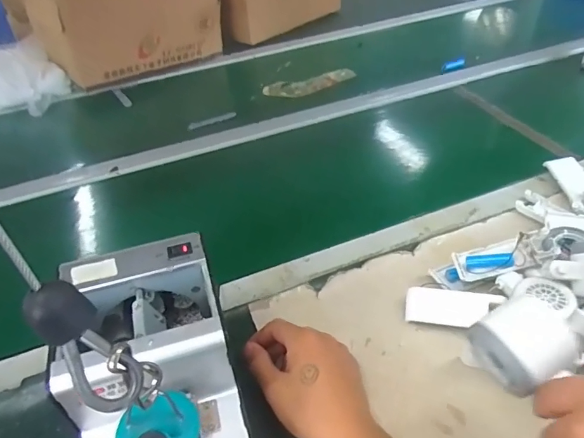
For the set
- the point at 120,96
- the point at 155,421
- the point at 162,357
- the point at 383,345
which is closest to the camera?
the point at 155,421

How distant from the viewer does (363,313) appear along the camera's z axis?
1.662 feet

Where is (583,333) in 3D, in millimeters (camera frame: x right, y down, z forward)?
(256, 100, 402)

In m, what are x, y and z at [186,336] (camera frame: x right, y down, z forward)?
(-0.077, 0.086, 0.328)

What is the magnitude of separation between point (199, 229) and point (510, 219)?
58.6 cm

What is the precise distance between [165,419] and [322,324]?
0.335 m

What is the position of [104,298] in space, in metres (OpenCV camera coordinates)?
(-0.155, 0.066, 0.373)

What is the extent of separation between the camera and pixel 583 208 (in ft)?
1.942

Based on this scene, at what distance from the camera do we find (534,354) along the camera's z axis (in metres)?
0.306

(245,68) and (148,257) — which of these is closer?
(148,257)

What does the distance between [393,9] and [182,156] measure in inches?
34.00

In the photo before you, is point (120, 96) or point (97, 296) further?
point (120, 96)

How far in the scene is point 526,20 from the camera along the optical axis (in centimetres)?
144.2

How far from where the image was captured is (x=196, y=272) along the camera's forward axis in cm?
38.6

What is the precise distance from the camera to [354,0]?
4.369ft

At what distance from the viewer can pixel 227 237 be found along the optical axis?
981 mm

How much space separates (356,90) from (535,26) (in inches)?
28.18

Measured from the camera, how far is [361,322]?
49.8 cm

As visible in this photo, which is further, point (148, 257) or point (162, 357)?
point (148, 257)

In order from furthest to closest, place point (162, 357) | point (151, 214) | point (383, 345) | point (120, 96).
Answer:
point (120, 96)
point (151, 214)
point (383, 345)
point (162, 357)

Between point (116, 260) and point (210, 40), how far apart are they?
0.839 meters

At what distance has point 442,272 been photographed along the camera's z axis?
537 mm

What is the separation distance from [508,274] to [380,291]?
0.139m
